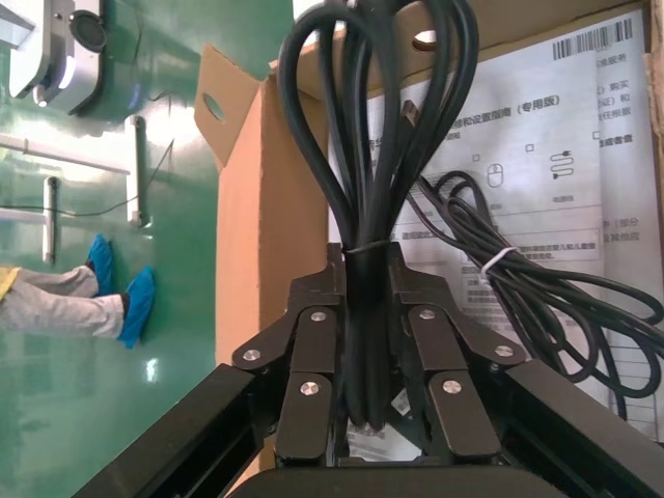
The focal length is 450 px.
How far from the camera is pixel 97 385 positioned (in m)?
1.855

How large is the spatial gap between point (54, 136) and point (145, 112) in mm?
792

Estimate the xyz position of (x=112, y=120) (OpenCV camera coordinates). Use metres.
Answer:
(-0.946, -0.552, 1.949)

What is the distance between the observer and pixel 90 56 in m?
1.997

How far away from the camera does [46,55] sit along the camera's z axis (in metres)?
1.903

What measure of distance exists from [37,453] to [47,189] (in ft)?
4.192

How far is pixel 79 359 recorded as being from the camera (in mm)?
1957

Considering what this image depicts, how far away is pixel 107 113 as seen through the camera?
6.512ft

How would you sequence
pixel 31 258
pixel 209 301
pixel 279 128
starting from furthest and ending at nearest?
1. pixel 31 258
2. pixel 209 301
3. pixel 279 128

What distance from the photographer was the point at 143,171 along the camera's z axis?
1782 millimetres

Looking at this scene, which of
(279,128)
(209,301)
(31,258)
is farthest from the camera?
(31,258)

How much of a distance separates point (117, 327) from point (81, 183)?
806mm

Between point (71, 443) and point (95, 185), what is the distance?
3.714 feet

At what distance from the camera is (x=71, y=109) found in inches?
83.86

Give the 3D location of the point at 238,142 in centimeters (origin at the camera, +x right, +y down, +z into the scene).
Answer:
(-6.7, -7.6, 32.3)

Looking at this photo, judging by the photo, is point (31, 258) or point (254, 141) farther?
point (31, 258)

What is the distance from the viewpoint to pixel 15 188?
8.466ft

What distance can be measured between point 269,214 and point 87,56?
2.188 metres

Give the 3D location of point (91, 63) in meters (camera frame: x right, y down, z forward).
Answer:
(-1.063, -0.819, 1.999)

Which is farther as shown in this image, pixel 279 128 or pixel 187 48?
pixel 187 48

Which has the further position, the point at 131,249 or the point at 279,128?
the point at 131,249

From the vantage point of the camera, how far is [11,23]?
190.6cm

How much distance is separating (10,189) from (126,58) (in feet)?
4.221
